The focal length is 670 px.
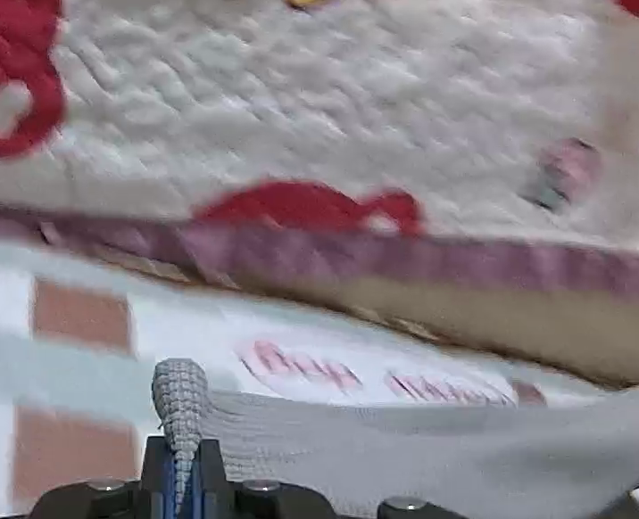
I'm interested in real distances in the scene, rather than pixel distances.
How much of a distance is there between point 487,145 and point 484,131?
1.3cm

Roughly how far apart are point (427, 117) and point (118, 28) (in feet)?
0.77

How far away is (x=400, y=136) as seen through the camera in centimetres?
49.8

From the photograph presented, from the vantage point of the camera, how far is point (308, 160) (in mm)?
488

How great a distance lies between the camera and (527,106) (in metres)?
0.51

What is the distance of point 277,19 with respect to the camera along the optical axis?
43.2cm

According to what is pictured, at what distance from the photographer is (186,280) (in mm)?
463

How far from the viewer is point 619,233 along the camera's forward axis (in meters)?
0.59

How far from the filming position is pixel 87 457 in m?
0.29

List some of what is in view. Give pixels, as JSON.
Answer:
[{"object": "grey knit garment", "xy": [394, 454]}]

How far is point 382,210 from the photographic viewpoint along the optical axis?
52.0cm

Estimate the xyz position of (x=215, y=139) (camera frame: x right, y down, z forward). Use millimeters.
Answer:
(-72, -85, 464)

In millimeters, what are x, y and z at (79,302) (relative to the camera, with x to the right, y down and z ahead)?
(-143, 25, 382)

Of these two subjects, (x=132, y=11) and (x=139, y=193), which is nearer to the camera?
(x=132, y=11)

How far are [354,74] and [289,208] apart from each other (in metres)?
0.11

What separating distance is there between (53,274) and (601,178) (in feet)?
1.51
